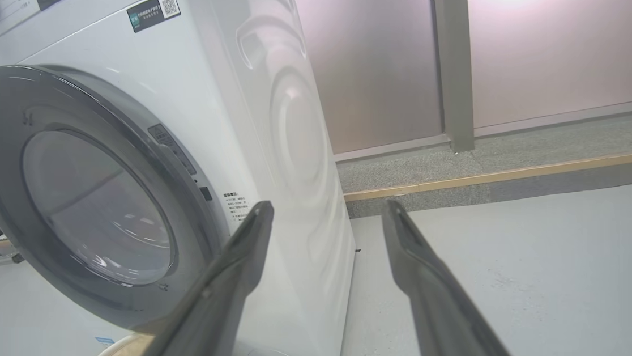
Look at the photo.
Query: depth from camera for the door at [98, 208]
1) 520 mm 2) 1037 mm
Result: 1
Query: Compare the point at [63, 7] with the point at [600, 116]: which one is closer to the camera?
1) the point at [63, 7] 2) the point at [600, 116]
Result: 1
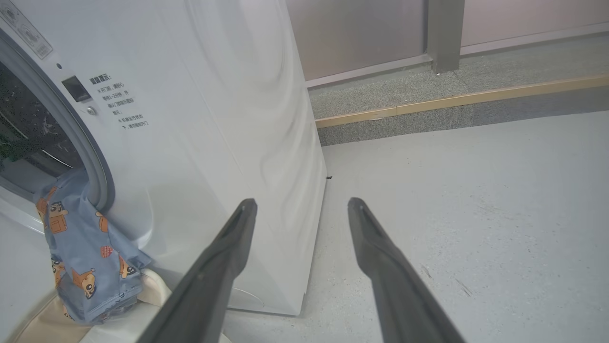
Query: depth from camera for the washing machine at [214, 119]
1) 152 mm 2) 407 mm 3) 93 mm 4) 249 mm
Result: 4
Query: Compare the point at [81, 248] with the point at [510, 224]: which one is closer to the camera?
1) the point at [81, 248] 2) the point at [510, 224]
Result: 1
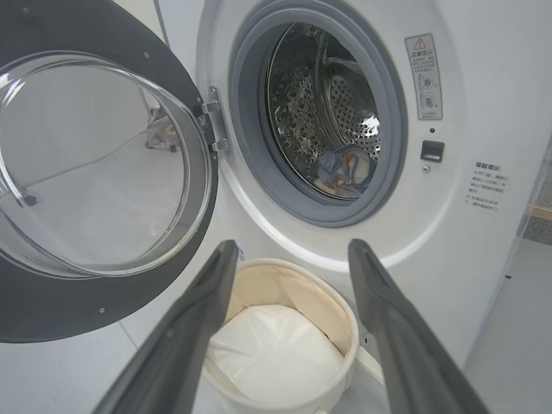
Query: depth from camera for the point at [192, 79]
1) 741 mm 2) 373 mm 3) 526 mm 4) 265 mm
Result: 3
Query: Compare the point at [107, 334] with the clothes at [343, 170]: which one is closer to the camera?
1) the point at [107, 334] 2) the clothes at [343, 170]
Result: 2
